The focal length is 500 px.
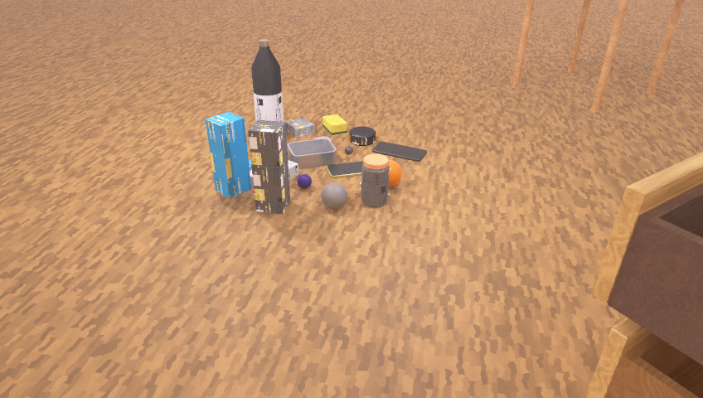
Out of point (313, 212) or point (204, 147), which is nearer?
point (313, 212)

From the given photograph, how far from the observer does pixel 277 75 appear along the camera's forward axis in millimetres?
1528

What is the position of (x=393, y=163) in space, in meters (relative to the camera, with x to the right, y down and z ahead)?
(0.112, -0.094, 1.344)

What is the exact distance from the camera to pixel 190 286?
1.014 m

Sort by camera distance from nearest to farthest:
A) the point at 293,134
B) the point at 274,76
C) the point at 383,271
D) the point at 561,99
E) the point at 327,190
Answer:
the point at 383,271 < the point at 327,190 < the point at 274,76 < the point at 293,134 < the point at 561,99

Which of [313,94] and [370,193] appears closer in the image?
[370,193]

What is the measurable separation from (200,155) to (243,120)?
341 mm

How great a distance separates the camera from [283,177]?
1.218 m

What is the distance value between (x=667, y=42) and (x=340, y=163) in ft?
4.747

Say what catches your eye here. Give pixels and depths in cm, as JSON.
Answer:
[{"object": "phone", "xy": [399, 151], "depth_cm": 155.4}, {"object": "box", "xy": [269, 166], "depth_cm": 118.6}, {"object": "jar", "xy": [375, 180], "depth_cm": 123.6}]

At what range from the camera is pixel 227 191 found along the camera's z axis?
1.306m

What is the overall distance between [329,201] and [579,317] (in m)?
0.603

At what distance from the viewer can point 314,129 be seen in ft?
5.507

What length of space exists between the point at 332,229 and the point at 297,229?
0.277ft

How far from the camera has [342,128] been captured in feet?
5.506

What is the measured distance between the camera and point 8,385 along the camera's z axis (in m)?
0.803

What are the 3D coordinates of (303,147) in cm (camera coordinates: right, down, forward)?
(-14.6, -15.8, 153.8)

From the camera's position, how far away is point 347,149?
1.533m
